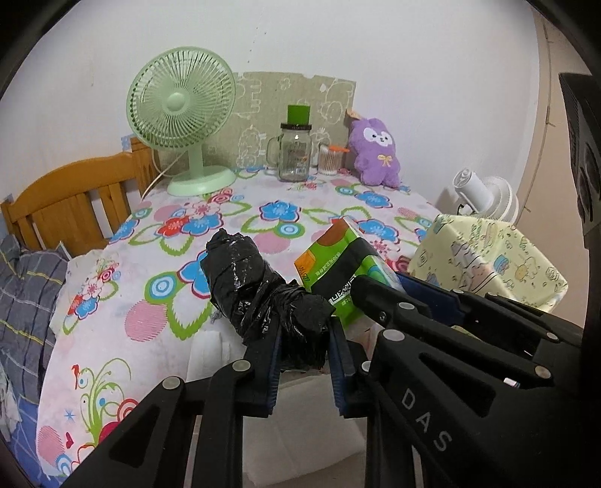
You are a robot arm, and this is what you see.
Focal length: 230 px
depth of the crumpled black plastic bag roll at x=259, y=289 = 13.0cm.
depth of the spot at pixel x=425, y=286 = 11.6cm.
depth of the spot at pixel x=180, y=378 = 6.8cm.
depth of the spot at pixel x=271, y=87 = 47.8cm.
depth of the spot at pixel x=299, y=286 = 13.1cm.
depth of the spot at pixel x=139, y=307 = 21.3cm.
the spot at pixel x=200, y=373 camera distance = 16.9cm.
